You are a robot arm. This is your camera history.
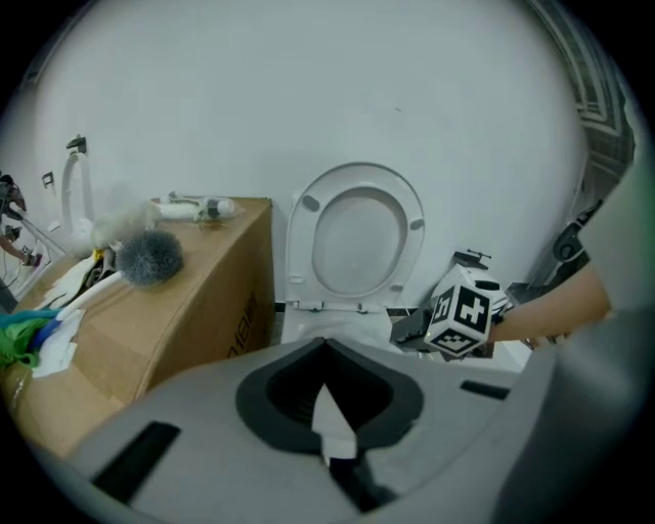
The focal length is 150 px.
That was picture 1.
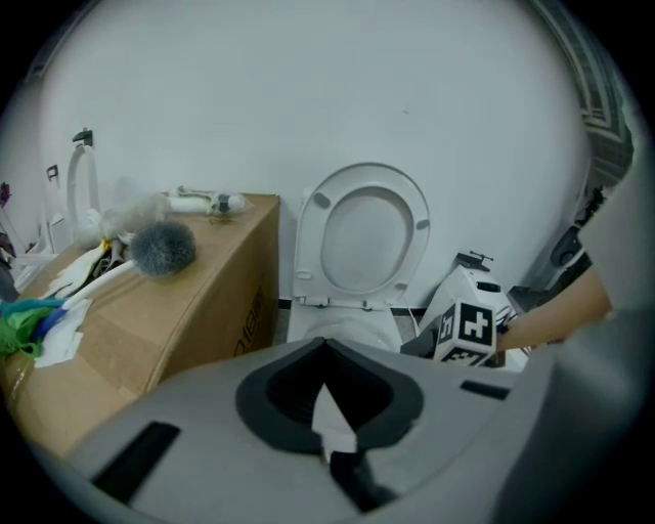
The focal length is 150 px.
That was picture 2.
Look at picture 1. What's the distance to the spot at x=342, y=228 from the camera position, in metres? It's about 0.362 m away.
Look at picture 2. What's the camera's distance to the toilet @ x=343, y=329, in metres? The camera is 0.528 m from the toilet @ x=343, y=329.
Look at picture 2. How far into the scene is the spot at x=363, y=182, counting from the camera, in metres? 0.313 m.
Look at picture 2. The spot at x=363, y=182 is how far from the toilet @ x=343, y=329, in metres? I'd say 0.470 m.
